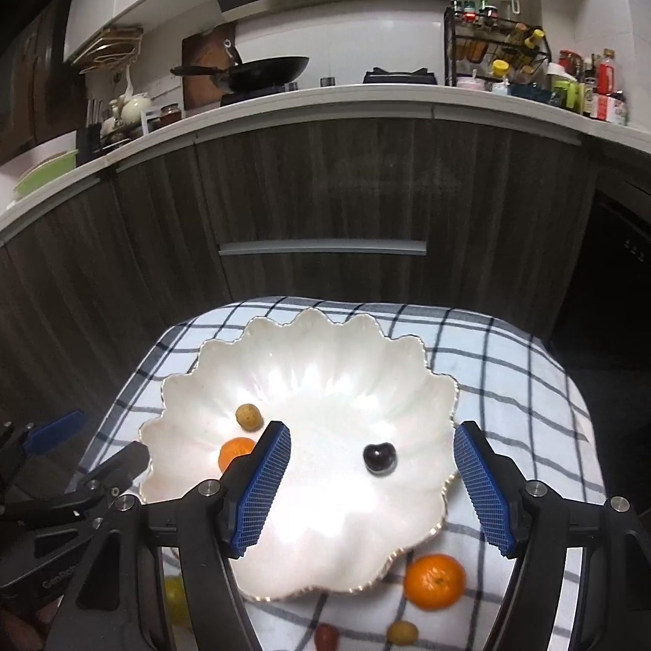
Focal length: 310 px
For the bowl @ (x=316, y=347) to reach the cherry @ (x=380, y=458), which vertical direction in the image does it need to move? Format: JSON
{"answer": "down"}
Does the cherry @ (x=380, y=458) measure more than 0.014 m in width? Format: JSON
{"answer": true}
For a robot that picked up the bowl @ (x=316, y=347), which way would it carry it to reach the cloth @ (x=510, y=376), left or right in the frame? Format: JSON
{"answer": "right"}
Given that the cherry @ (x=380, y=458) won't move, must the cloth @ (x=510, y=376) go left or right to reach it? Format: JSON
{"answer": "left"}
